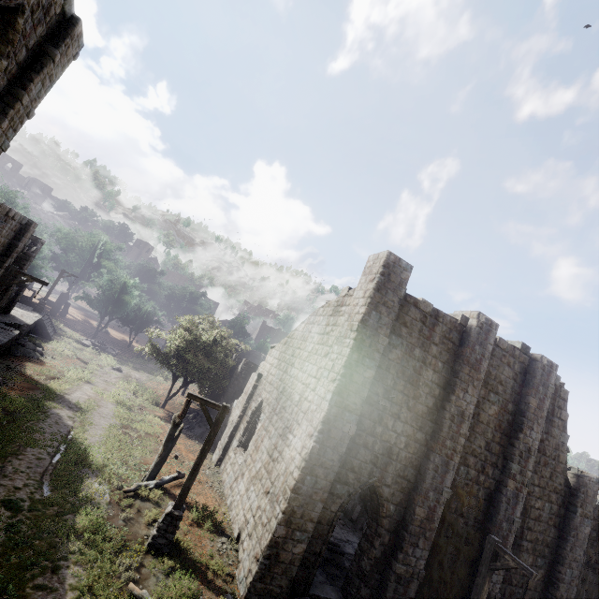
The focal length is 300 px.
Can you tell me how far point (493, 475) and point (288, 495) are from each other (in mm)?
9483

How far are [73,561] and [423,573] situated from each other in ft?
37.5

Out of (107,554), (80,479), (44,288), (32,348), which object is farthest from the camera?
(44,288)

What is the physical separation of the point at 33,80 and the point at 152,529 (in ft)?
48.5

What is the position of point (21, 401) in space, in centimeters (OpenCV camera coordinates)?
(-1391, 514, 1501)

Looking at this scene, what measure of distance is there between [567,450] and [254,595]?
1558 centimetres

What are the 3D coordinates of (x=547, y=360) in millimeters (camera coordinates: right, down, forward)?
(11499, 2837, 13859)

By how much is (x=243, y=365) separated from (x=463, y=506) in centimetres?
1637

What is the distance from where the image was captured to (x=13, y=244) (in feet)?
52.7

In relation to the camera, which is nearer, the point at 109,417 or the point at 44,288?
the point at 109,417

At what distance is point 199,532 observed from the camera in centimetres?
1122

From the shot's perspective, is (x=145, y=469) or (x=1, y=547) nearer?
(x=1, y=547)

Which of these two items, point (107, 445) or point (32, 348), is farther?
point (32, 348)

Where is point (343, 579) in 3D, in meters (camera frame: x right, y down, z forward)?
(1.76, 11.12, 11.88)

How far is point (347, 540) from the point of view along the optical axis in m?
15.2

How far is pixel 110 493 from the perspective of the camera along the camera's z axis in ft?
36.8

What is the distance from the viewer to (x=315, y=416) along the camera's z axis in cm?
1048

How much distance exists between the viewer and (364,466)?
1094 centimetres

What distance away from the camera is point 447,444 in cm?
1173

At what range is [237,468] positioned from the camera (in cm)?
1546

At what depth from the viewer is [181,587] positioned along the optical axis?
25.8 feet

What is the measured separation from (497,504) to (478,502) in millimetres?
822

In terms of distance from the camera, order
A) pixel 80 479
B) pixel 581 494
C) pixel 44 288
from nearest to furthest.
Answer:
1. pixel 80 479
2. pixel 581 494
3. pixel 44 288
